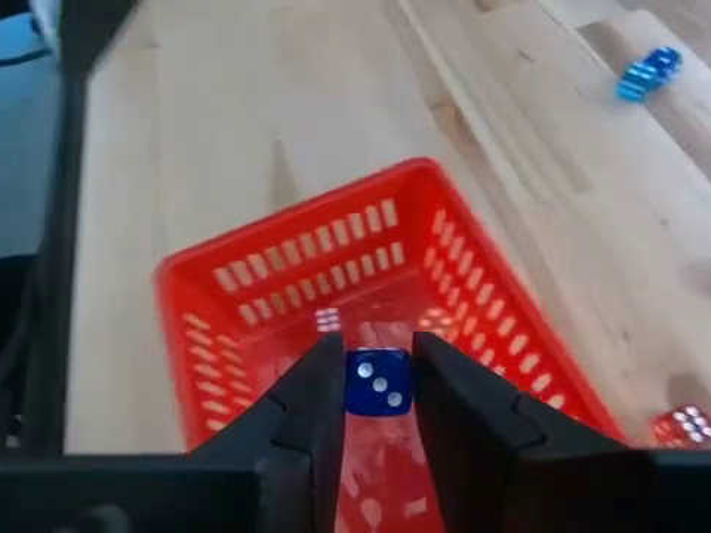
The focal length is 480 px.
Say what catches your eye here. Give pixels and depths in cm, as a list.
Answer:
- blue die (376,381): 10.1 cm

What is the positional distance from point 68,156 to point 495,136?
264 millimetres

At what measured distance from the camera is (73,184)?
28.9 centimetres

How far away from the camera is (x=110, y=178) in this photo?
28.6 centimetres

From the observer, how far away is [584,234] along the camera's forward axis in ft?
0.737

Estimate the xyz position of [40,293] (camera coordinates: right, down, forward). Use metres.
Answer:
(-0.168, 0.015, 0.249)

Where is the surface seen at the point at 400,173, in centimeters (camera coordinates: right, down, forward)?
(1.7, -3.5, 18.3)

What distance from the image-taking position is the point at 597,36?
0.953ft

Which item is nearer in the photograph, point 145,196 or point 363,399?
point 363,399

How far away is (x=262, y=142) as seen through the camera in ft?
0.932

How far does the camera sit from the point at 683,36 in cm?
28.1

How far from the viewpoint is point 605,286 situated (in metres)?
0.210

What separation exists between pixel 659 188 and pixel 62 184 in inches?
13.07

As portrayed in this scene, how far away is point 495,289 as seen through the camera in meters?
0.163

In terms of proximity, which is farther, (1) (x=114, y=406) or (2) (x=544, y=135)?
(2) (x=544, y=135)

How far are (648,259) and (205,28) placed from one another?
0.329m

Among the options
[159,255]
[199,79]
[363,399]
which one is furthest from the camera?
[199,79]

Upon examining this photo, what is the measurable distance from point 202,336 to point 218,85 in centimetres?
20.6
